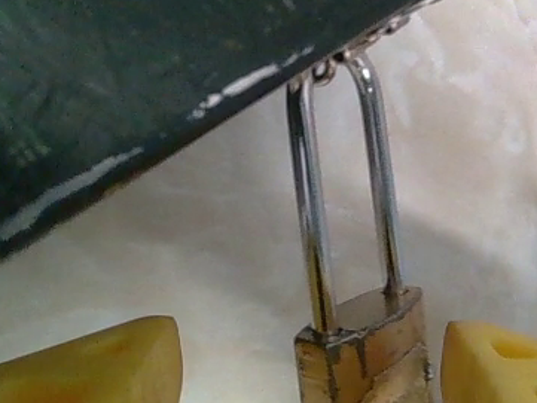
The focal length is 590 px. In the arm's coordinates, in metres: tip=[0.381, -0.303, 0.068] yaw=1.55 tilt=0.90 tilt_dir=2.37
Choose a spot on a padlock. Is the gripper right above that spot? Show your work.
Padlock: pixel (365, 374)
Spot straight below the gripper: (312, 347)
Error right in the picture: about 0.010 m
Error up in the picture: about -0.005 m
Picture right, in the arm's axes = (cos(yaw), sin(yaw)) = (cos(1.55), sin(1.55)) = (0.021, 1.000)
Picture up, in the arm's axes = (-sin(yaw), cos(yaw)) = (-1.000, 0.021)
Move = error right * picture right + error up * picture up = 0.010 * (0.021, 1.000) + (-0.005) * (-1.000, 0.021) = (0.005, 0.010) m
Goal = tip + move = (0.381, -0.303) + (0.005, 0.010) = (0.386, -0.293) m
Distance to move = sqrt(0.005^2 + 0.010^2) = 0.011 m
Lined up (within 0.02 m)? 0.011 < 0.02, so yes
